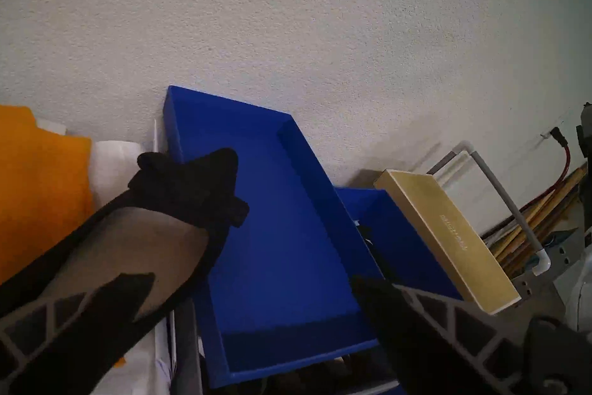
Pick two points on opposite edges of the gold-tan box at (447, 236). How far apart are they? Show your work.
Actual size ≈ 28.1 cm
Edge pixels: (395, 171), (504, 308)
Size in pixels = √((504 − 395)² + (308 − 171)²) = 175 px
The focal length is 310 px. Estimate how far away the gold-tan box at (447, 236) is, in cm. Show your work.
Depth = focal length × actual size / size in pixels = 310 × 28.1 / 175 = 49.8 cm
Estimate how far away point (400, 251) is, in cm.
49.0
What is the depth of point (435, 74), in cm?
44.2
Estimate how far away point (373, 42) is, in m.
0.367
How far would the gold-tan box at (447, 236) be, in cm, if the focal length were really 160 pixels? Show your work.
Depth = focal length × actual size / size in pixels = 160 × 28.1 / 175 = 25.7 cm
